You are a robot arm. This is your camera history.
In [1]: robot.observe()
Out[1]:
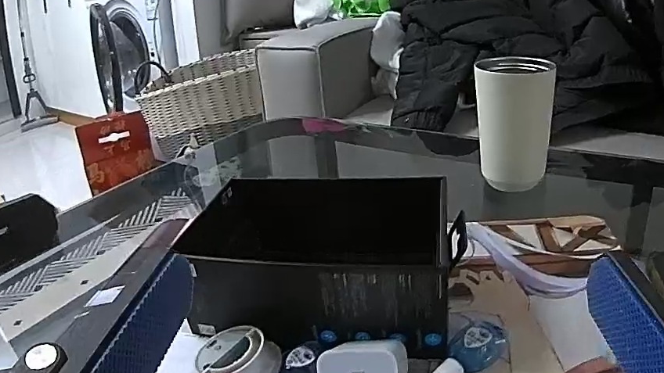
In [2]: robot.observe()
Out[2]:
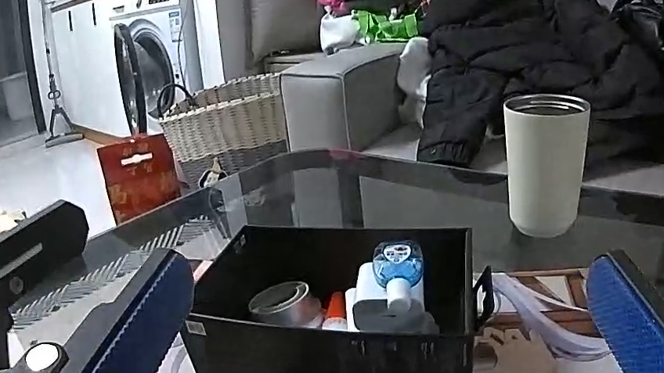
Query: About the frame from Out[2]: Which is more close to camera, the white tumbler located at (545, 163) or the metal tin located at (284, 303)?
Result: the metal tin
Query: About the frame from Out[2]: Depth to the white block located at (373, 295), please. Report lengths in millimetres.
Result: 266 millimetres
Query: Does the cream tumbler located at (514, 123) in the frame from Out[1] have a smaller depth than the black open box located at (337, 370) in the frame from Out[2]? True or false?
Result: false
